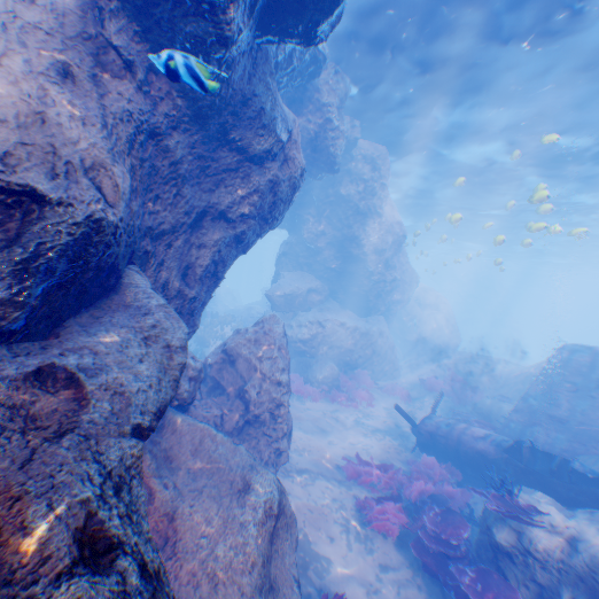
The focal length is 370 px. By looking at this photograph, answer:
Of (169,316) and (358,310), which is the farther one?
(358,310)

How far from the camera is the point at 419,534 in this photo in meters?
8.58

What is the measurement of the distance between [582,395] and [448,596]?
8.66 meters

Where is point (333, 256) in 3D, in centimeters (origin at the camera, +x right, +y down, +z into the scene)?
(187, -253, 2111)

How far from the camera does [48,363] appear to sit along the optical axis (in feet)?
10.8

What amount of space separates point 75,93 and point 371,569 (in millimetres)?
10097

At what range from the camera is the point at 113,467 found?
111 inches

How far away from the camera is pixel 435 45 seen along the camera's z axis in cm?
1154

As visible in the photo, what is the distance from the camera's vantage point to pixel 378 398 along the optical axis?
1868 cm

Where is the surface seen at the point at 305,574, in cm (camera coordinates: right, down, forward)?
(9, 537, 757)

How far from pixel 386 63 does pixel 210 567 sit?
48.3 feet

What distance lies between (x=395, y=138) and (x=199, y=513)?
18.3 meters

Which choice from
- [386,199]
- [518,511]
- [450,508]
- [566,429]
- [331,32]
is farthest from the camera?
[386,199]

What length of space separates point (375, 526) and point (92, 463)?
8.29 metres

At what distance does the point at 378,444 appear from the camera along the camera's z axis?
1391 centimetres

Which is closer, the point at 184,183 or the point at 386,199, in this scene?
the point at 184,183

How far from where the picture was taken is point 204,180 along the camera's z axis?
23.8 feet

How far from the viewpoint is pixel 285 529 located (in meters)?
6.51

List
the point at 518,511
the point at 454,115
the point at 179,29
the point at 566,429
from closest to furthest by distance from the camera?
1. the point at 179,29
2. the point at 518,511
3. the point at 566,429
4. the point at 454,115

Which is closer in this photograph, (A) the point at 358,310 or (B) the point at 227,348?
(B) the point at 227,348

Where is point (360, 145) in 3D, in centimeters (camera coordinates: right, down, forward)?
(308, -794, 1860)

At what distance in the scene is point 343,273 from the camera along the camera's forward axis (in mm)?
21543

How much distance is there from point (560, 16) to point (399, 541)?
1413cm
